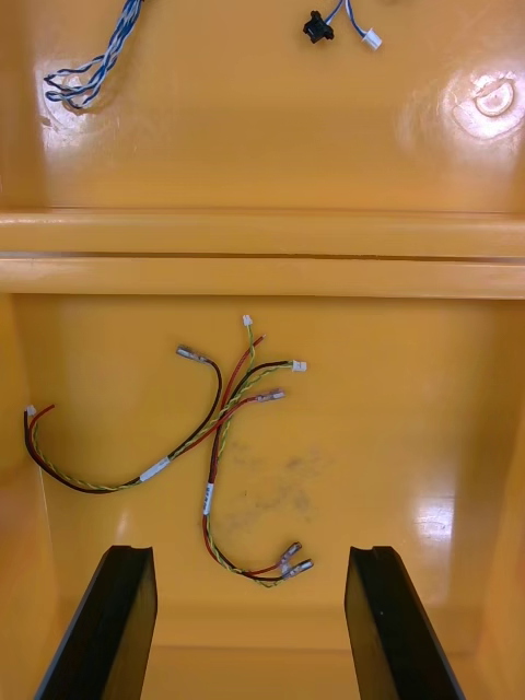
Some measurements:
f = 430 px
nearer the camera? the point at column 446, row 324 or the point at column 302, row 524
the point at column 446, row 324
Relative to the camera, is the point at column 382, row 131 nearer than the point at column 456, row 545?
yes
For the point at column 119, row 248 and the point at column 289, row 501, whose distance to the camera is larger?
the point at column 289, row 501
Say the depth of the point at column 416, row 470. [cm] Roughly is fine.
about 27 centimeters
Based on this photo, what's the distance between the point at column 382, row 131 and the point at column 416, row 470? [cm] Roughly is fine.
about 20 centimeters
I'd like to know the distance between the point at column 289, row 501 and the point at column 446, row 324. [cm] Roughly is fine.
about 15 centimeters
